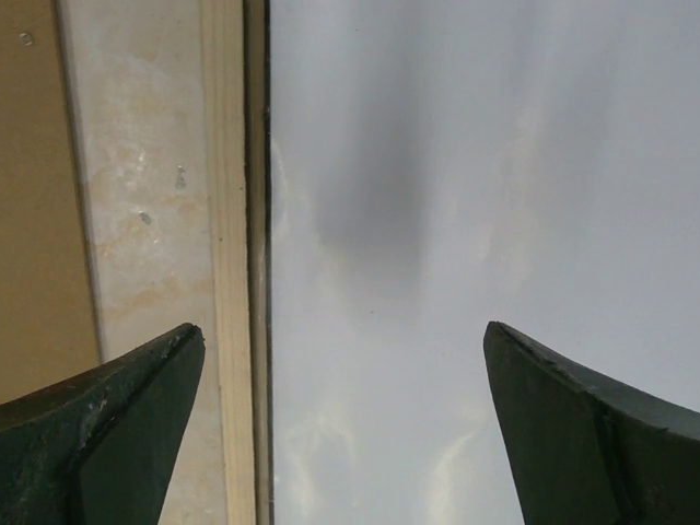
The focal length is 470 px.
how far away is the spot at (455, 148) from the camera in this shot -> 195 mm
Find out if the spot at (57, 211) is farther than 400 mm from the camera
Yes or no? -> No
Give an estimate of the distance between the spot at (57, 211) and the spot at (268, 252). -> 96 mm
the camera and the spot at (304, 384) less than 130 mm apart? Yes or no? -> No
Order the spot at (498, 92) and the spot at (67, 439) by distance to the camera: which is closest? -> The spot at (67, 439)
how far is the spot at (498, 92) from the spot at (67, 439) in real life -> 180 mm
